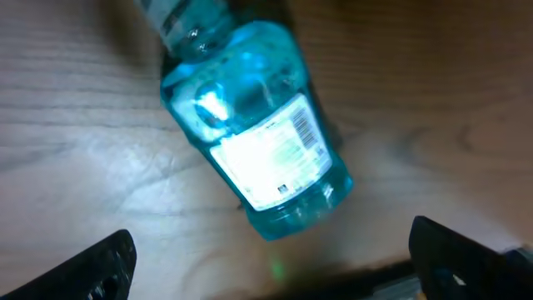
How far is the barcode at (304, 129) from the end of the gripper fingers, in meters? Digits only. 0.076
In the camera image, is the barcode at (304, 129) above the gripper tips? yes
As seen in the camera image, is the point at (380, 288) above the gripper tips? no
